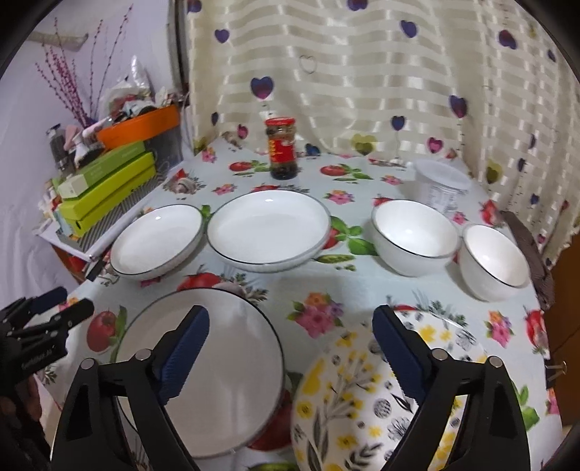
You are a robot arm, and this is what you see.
(1) What's the distance between the sauce jar located at (281,129) and the floral plate located at (353,412)?
Solution: 18.3 inches
(2) open gripper how much for the sauce jar?
Solution: 2.1 inches
(3) Compare the floral plate with the sauce jar: which one is closer to the camera?
Solution: The floral plate
